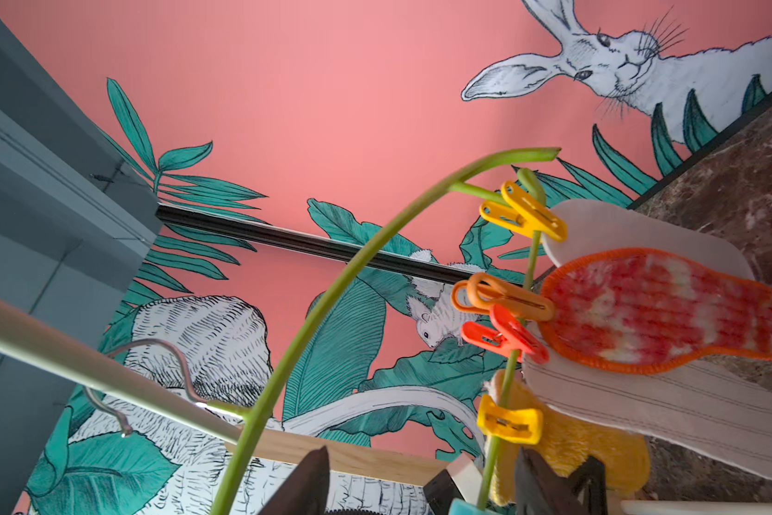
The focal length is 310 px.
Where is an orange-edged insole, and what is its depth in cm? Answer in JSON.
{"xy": [648, 311], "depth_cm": 19.7}
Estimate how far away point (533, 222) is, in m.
0.189
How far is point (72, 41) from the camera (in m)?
0.437
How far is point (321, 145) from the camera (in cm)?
52.3
